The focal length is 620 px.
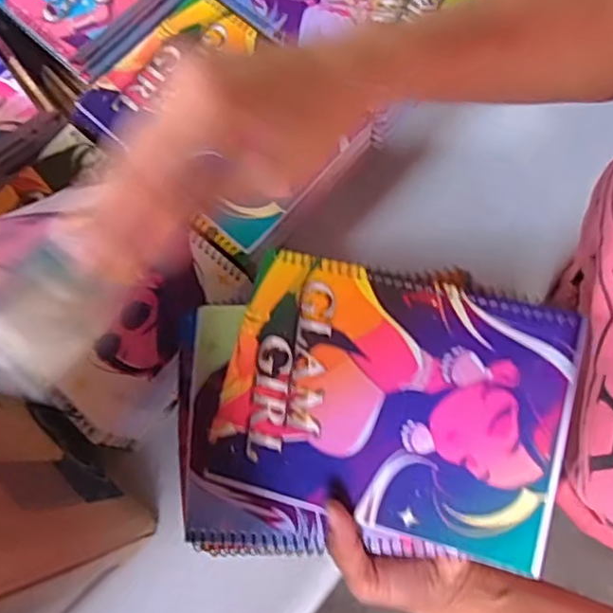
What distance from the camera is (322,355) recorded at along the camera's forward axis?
0.388 metres

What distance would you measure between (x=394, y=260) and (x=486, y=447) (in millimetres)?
218

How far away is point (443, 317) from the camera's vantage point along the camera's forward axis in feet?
1.231

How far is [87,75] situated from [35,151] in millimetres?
77

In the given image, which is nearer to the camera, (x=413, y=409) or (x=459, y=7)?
(x=459, y=7)

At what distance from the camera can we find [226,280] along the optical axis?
0.459 m

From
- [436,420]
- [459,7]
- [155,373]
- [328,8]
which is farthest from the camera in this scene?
[328,8]

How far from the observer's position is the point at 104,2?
0.506m

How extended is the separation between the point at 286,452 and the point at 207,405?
58 millimetres

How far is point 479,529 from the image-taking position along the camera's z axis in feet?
1.192

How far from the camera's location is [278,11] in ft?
1.654

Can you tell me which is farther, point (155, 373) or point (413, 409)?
point (155, 373)

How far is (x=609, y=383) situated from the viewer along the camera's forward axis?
0.298 m

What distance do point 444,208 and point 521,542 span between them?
27.1 cm

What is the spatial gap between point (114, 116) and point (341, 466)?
327 millimetres

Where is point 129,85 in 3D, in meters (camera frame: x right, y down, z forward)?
(-0.146, -0.182, 0.503)

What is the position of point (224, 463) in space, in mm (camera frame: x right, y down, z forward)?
(-50, 95, 392)

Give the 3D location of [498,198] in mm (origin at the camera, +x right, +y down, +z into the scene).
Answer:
(160, -90, 511)

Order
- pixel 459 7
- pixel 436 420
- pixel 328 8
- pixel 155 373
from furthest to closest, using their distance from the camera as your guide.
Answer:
pixel 328 8
pixel 155 373
pixel 436 420
pixel 459 7

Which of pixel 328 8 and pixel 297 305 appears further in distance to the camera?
pixel 328 8

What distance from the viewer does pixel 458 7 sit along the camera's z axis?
0.882ft

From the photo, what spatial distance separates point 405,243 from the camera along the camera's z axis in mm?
539

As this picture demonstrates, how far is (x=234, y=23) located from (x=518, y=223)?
0.953 ft
